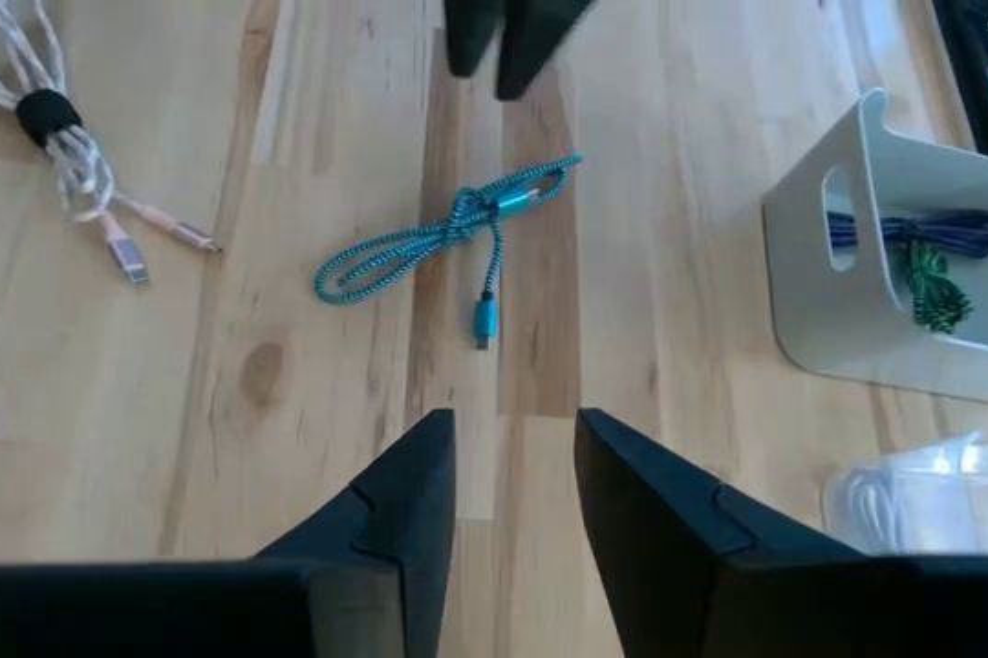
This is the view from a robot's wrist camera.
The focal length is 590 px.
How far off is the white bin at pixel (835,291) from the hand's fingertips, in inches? approximately 10.0 inches
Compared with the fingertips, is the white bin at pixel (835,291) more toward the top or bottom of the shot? top
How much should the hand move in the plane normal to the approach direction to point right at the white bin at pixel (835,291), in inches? 6.7 inches right and 1.2 inches down
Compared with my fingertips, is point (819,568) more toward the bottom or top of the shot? bottom
